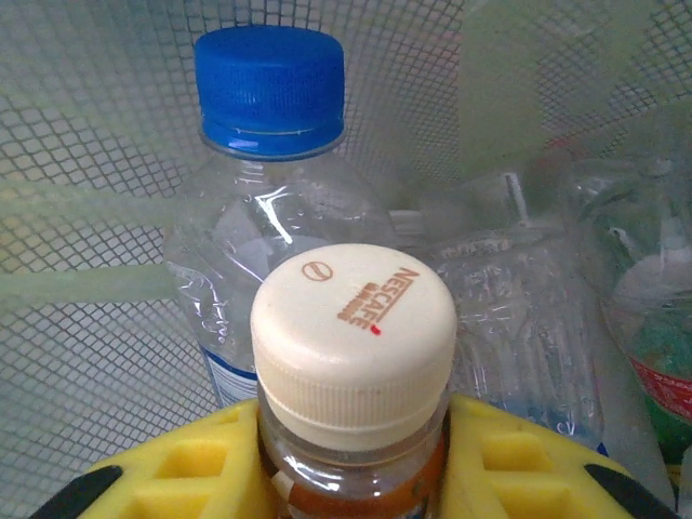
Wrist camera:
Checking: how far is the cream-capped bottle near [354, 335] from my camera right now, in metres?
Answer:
0.064 metres
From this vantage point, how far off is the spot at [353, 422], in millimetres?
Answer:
62 millimetres
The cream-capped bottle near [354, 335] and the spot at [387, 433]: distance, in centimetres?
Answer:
1.6 centimetres
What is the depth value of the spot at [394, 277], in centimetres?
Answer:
7.5 centimetres
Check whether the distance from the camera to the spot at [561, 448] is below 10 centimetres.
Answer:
Yes
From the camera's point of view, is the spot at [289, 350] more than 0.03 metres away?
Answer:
Yes
